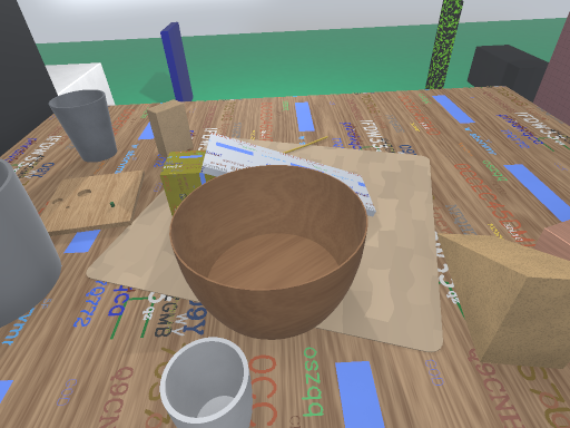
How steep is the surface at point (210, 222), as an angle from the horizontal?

80°.

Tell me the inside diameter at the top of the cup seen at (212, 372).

5.3 cm.

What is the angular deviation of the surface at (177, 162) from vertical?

90°.

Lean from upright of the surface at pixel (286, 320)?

10°.

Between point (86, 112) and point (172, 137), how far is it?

13.9 cm.

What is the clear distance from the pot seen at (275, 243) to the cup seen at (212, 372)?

3.1 cm.

